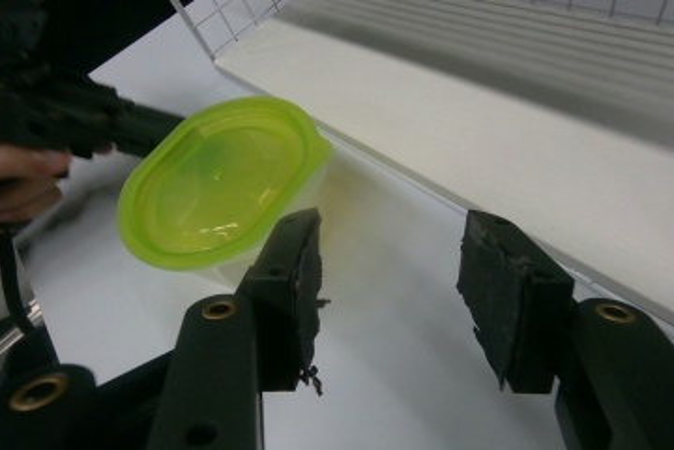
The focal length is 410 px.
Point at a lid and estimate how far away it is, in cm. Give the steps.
Position in the image: (210, 192)
Opposite edges: (142, 260), (294, 107)
Size in pixels = √((294 - 142)² + (260 - 107)²) = 216 px
Real size ≈ 10.2 cm
Distance from the camera = focal length × real size / size in pixels = 410 × 10.2 / 216 = 19.4 cm
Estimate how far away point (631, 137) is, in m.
0.19
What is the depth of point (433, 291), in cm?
19.5
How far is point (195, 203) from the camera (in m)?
0.20
